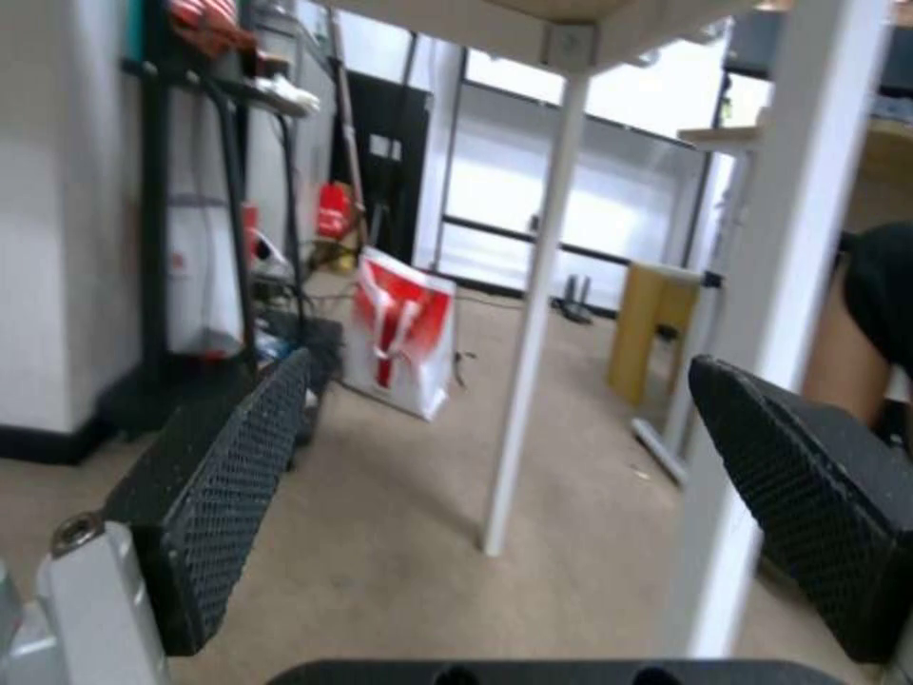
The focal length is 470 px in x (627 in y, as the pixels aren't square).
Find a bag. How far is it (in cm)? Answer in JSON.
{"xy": [400, 326], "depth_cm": 131.2}
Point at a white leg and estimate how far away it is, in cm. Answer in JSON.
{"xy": [832, 53], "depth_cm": 24.7}
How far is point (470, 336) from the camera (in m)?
2.154
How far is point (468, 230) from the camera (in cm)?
297.8
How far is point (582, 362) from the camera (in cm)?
219.0
